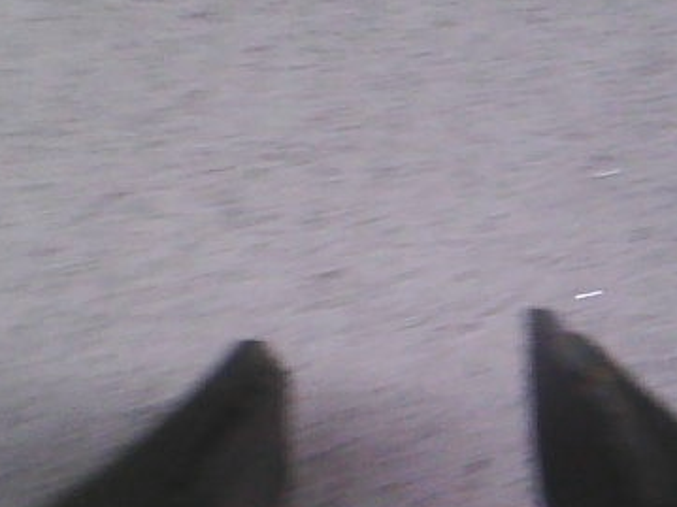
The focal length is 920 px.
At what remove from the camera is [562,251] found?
0.777ft

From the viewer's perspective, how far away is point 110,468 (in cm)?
9.9

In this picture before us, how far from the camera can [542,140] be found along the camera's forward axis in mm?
251

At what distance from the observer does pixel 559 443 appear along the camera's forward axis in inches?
3.81

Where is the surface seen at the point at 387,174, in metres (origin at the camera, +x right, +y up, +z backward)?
(0.013, 0.021, -0.239)

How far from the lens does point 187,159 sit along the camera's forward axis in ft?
0.77

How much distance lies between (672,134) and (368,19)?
0.09m

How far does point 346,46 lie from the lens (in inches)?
10.05

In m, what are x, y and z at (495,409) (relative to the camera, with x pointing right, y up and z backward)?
(0.037, -0.036, -0.217)

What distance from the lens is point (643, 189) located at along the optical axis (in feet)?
0.81

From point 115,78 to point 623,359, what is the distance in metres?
0.15

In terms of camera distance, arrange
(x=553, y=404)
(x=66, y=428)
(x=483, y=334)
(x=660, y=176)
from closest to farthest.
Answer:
1. (x=553, y=404)
2. (x=66, y=428)
3. (x=483, y=334)
4. (x=660, y=176)

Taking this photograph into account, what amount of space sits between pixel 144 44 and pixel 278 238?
66 millimetres

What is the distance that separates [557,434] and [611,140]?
0.570 ft

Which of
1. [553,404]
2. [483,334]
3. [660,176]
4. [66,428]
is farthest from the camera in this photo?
[660,176]

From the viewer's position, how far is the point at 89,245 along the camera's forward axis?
0.22 metres

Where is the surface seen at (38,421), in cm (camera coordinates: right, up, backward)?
(-6.2, -3.5, -20.3)

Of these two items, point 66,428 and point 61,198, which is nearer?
point 66,428

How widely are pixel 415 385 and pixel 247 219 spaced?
5.7 cm

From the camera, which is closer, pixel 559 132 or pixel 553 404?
pixel 553 404

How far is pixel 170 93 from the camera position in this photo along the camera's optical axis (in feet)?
0.79

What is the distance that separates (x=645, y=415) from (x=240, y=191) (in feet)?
0.53

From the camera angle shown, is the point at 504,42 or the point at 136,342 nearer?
the point at 136,342
